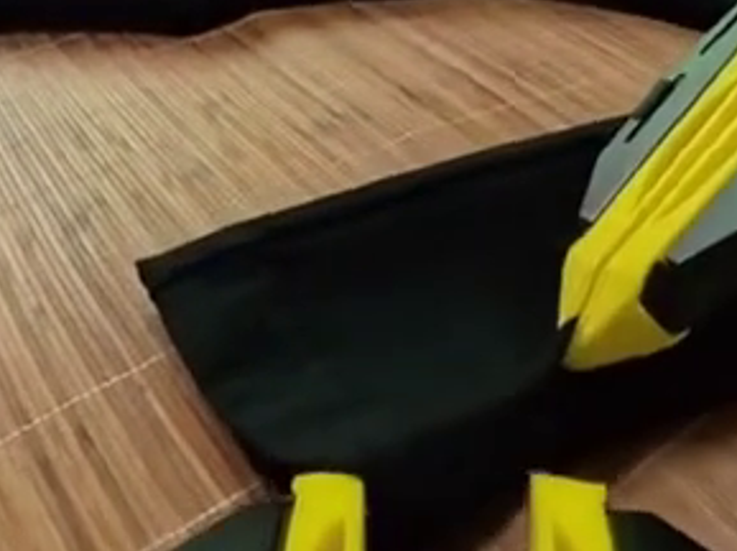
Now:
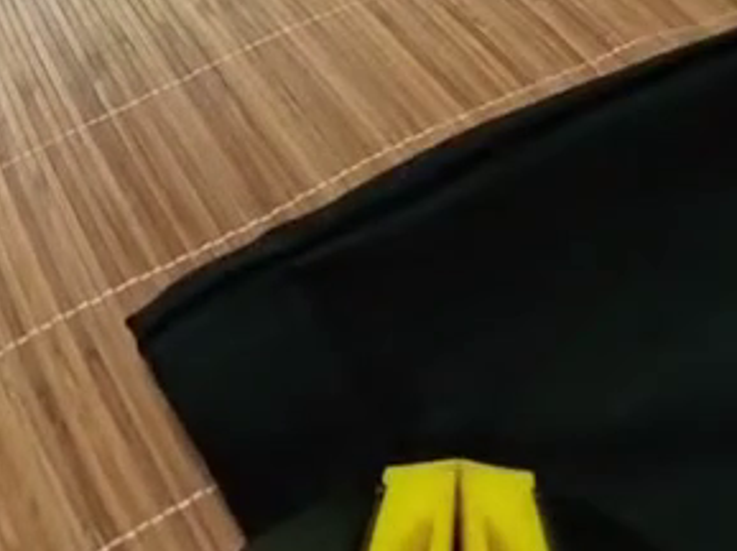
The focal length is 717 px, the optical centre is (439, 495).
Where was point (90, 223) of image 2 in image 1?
[81, 340]
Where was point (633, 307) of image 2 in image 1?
[507, 383]
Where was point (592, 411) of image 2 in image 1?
[479, 458]
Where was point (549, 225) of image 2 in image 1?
[439, 330]
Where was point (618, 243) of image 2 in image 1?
[492, 340]
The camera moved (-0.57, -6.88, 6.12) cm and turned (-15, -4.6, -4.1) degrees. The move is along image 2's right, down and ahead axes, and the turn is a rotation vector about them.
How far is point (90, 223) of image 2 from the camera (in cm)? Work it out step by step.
Match in image 1: (81, 340)
Lens distortion: too large to triangulate
Depth ≈ 27.4 cm
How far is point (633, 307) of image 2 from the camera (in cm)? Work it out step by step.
Match in image 1: (507, 383)
Lens distortion: too large to triangulate
Depth ≈ 25.8 cm
